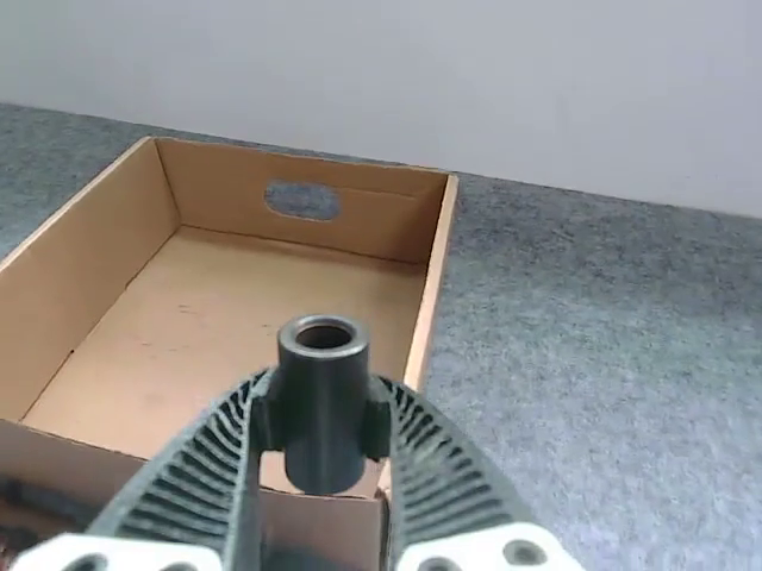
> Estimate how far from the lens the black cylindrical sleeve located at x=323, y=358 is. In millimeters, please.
104 millimeters
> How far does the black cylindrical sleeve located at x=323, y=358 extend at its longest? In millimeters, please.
38 millimeters
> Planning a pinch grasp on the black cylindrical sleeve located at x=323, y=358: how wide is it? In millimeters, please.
18 millimeters
